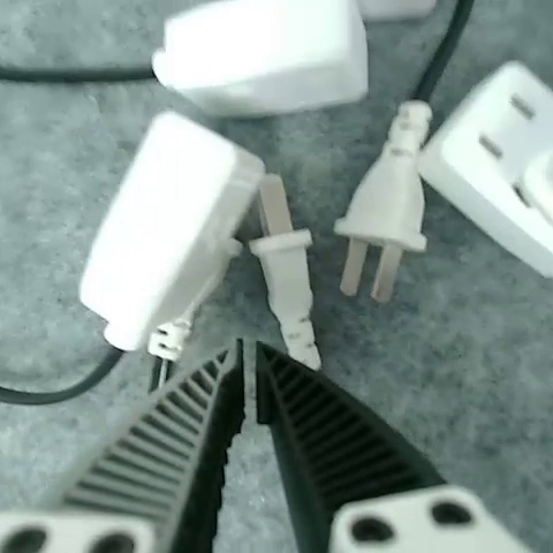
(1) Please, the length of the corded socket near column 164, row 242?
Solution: Best guess, 58 mm.
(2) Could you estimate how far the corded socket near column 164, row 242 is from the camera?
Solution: I'd say 116 mm.
